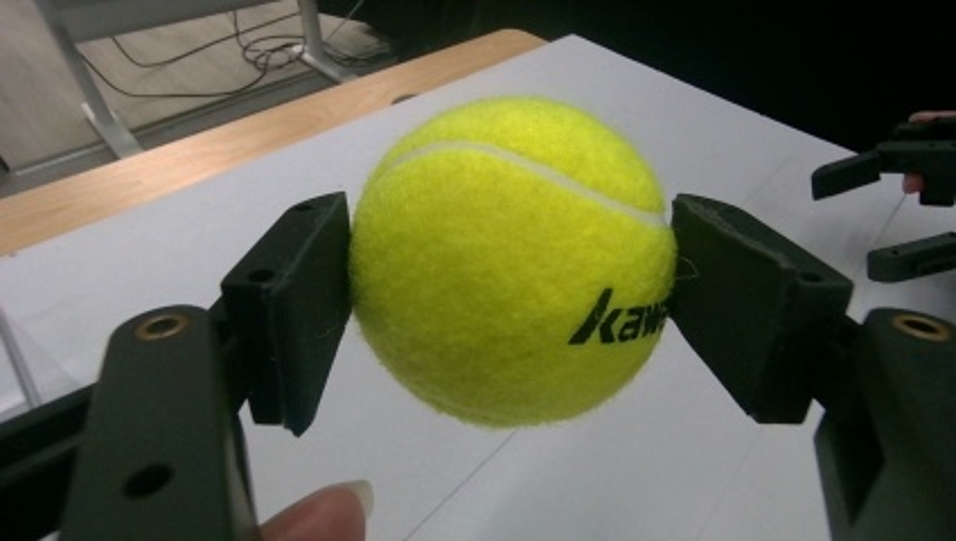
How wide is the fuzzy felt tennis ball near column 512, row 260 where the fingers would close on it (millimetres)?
About 54 mm.

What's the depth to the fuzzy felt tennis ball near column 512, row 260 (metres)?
About 0.066 m.

